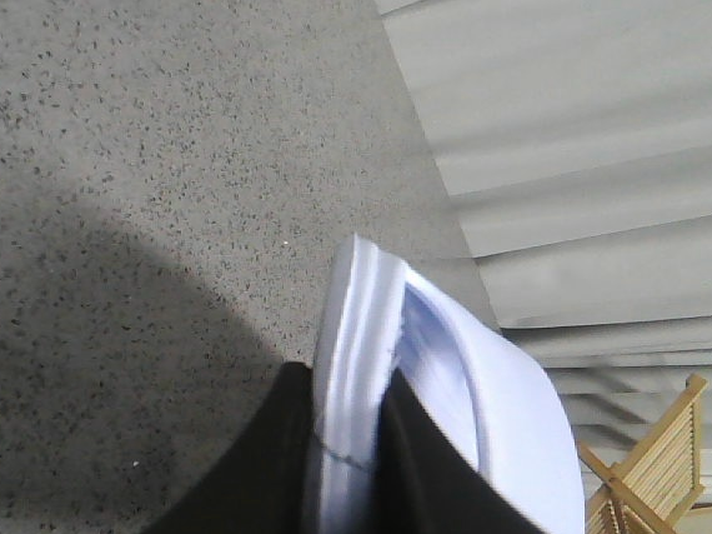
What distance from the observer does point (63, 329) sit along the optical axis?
21.3 cm

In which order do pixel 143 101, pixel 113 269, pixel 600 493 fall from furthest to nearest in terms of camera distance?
pixel 600 493
pixel 143 101
pixel 113 269

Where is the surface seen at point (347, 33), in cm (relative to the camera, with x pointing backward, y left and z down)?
(-49.4, 0.7, -19.1)

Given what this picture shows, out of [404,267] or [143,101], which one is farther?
[143,101]

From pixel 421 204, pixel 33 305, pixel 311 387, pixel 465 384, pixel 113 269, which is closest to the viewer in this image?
pixel 311 387

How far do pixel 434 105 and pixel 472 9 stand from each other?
0.410 feet

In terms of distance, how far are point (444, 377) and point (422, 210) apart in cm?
50.9

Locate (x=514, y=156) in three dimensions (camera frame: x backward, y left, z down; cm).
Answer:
(-71.0, -18.2, -12.7)

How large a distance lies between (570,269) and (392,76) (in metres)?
0.423

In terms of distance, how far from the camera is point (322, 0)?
0.452m

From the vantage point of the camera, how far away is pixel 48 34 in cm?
21.7

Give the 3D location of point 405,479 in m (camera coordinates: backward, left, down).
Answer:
(-0.079, -0.006, 0.026)

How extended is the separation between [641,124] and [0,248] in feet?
2.085

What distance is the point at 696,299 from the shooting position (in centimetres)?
87.6

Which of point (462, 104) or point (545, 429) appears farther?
point (462, 104)

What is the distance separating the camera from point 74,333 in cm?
21.8

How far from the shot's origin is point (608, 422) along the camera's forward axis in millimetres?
1215

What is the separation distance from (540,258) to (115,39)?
2.376 ft

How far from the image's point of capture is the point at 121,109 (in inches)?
9.77

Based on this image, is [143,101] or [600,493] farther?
[600,493]

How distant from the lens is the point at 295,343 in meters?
0.365

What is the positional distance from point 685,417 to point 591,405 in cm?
22.6

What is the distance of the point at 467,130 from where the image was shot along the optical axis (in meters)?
0.699
